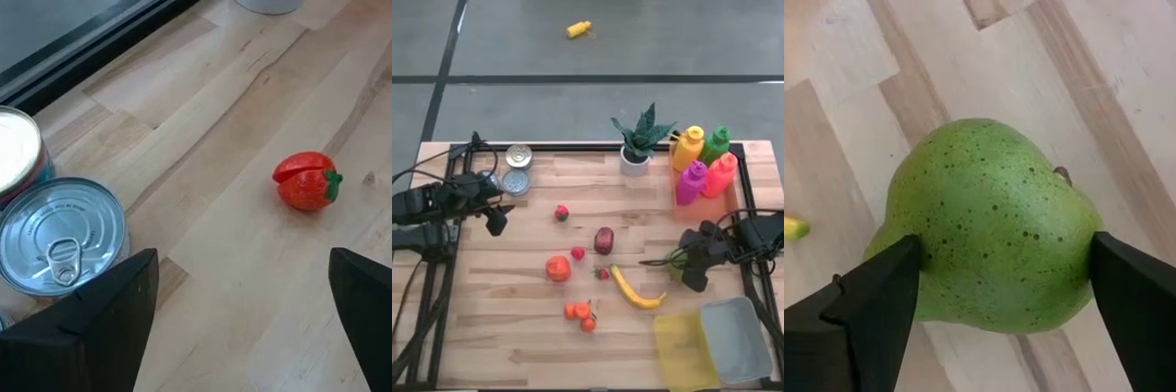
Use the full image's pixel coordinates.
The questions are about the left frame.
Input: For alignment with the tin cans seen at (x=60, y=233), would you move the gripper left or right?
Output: left
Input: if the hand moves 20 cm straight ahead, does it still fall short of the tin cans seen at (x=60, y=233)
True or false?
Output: false
